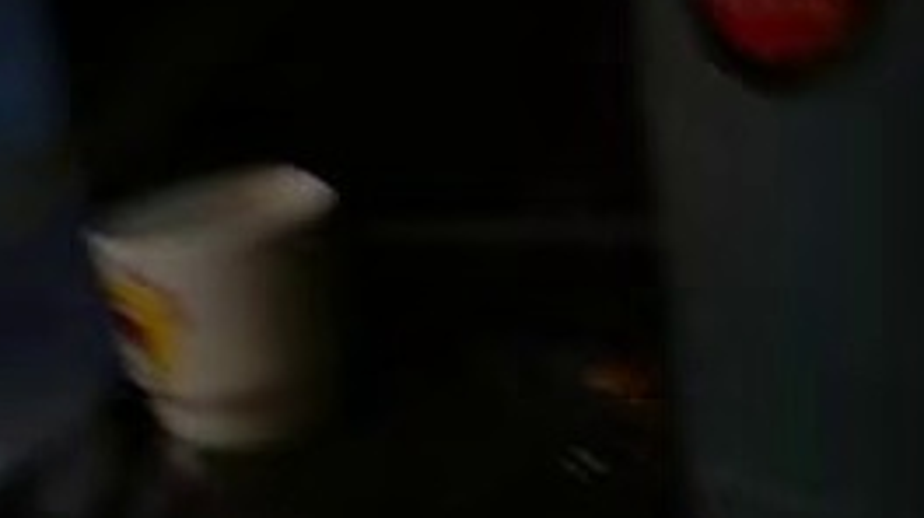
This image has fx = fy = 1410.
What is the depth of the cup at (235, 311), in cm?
51.7
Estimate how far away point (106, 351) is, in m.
0.56
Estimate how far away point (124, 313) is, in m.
0.51
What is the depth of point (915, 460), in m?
0.34
